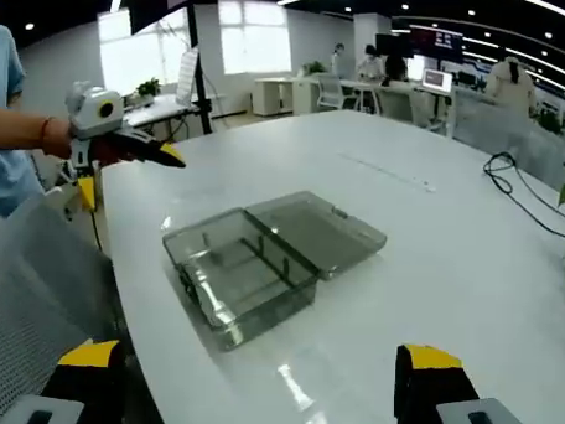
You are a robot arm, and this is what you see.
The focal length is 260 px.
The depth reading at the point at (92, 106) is 26.0 cm.
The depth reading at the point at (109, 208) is 46.7 cm.
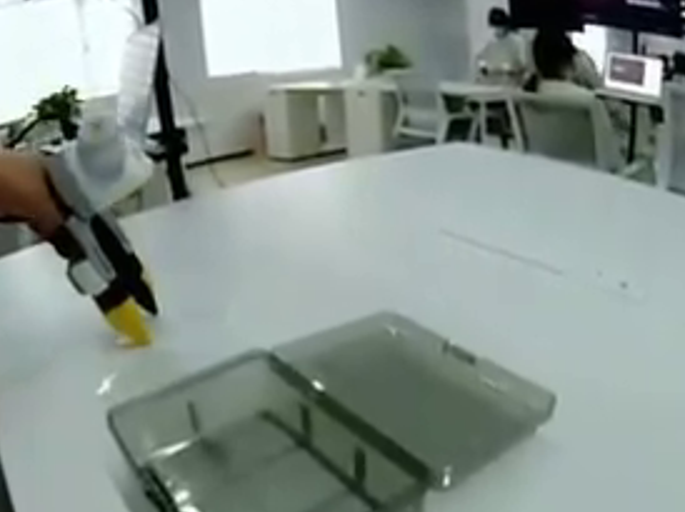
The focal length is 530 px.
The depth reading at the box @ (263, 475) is 29.5 cm.
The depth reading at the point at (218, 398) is 33.2 cm.
